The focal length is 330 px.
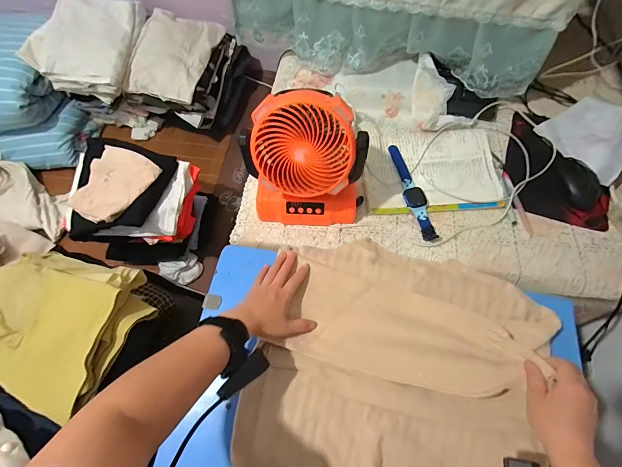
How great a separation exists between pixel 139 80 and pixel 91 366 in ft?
2.75

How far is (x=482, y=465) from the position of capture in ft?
1.47

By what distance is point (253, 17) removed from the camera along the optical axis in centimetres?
74.7

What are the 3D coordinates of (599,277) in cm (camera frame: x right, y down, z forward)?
(50.8, 7.8, 58.2)

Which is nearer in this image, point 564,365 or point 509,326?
point 564,365

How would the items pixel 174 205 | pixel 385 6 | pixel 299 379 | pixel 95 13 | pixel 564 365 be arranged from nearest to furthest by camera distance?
pixel 564 365, pixel 299 379, pixel 385 6, pixel 174 205, pixel 95 13

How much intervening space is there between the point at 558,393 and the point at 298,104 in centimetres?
48.5

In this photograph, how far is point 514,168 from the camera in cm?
67.5

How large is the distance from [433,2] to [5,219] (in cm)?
133.5

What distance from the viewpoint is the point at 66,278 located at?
560mm

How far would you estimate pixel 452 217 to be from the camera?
0.64m

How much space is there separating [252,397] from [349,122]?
1.403 ft

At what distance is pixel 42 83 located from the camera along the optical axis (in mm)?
999

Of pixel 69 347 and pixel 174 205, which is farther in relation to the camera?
pixel 174 205

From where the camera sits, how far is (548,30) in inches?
23.41

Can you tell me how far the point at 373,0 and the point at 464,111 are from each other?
29.5 cm

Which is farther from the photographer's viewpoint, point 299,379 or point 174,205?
point 174,205

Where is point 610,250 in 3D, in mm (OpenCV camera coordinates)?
(546, 30, 602)

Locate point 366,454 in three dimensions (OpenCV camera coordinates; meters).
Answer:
(0.075, 0.300, 0.448)

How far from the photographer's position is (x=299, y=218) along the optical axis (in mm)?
623

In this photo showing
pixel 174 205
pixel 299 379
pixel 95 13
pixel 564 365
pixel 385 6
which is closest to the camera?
pixel 564 365

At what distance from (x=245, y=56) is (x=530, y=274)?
111.6 centimetres

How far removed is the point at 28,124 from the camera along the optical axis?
1.05 meters
